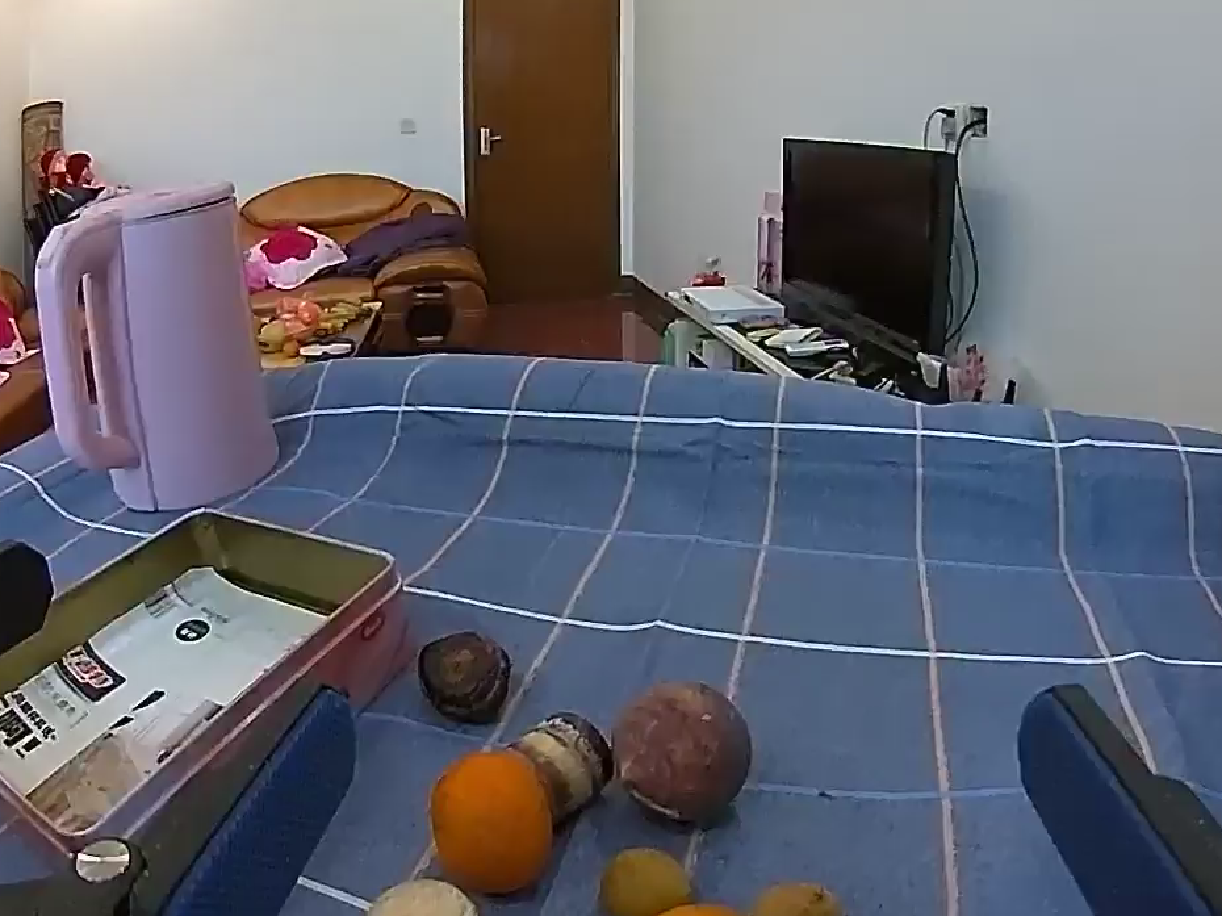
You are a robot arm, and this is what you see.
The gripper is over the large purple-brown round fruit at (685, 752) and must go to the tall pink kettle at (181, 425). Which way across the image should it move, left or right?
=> Left
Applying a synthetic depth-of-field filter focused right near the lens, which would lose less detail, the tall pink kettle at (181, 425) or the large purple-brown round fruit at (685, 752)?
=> The large purple-brown round fruit
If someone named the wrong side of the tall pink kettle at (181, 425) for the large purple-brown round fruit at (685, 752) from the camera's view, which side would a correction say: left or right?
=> Right
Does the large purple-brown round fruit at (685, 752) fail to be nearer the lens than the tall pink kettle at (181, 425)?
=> No
